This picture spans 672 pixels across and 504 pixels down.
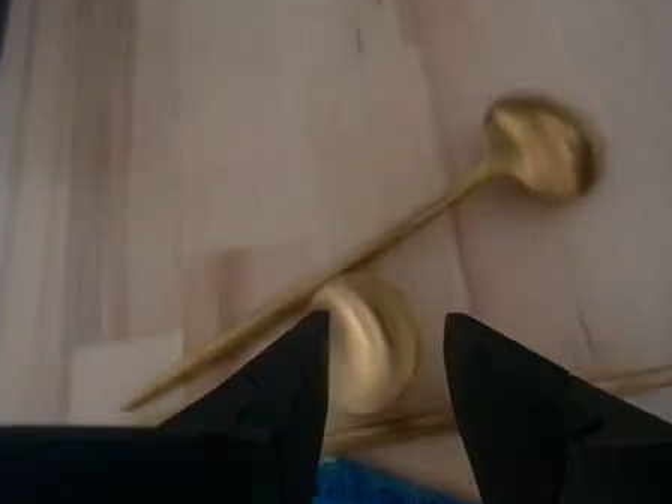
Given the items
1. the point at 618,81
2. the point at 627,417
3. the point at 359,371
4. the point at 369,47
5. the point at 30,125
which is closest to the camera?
the point at 627,417

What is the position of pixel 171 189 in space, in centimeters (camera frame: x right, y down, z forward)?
(-6.0, -2.3, 17.9)

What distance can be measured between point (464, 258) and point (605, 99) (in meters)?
0.072

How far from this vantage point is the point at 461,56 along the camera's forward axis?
172mm

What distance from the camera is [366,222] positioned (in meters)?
0.161

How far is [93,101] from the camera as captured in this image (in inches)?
7.79

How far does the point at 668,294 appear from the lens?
137mm

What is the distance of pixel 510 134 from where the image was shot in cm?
15.2

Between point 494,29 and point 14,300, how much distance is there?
0.656ft

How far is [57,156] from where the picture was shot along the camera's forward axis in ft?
0.635

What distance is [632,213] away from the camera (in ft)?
0.476

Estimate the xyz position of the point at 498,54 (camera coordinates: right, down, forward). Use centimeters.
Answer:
(5.7, -6.9, 16.9)

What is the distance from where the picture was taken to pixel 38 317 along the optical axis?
175 millimetres

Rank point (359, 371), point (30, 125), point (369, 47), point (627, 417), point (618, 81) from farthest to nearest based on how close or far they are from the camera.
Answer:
point (30, 125) > point (369, 47) > point (618, 81) > point (359, 371) > point (627, 417)

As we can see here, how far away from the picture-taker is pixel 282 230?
166 millimetres

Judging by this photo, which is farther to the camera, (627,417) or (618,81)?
(618,81)

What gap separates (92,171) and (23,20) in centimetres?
9.1

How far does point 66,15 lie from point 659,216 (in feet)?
0.805

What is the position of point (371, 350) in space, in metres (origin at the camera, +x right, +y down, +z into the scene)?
(0.010, 0.027, 0.133)

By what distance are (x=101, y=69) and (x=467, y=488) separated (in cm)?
20.6

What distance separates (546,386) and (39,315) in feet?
0.566

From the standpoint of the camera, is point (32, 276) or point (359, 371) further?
point (32, 276)

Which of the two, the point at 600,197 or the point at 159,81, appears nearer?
the point at 600,197
